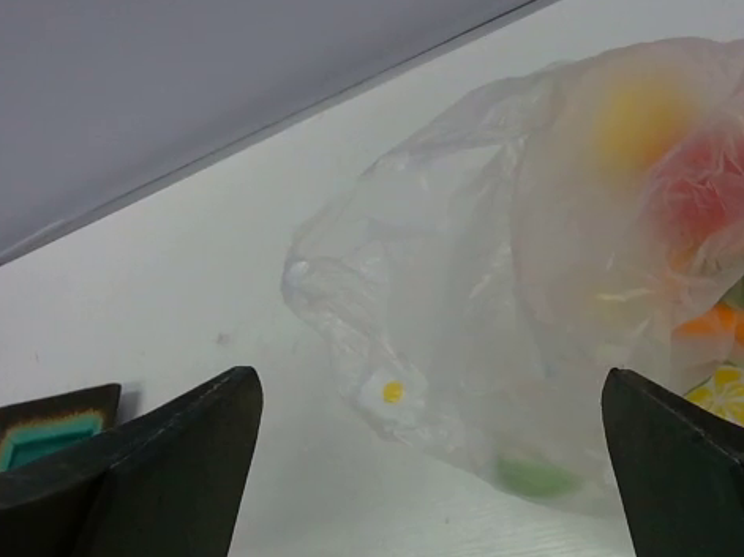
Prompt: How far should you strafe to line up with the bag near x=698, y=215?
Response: That's 12.3 centimeters right.

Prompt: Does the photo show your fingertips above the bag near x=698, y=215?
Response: No.

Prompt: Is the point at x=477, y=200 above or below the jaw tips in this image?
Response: The point at x=477, y=200 appears above the jaw tips in the image.

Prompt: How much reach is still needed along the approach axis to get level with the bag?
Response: Roughly 13.2 centimeters.

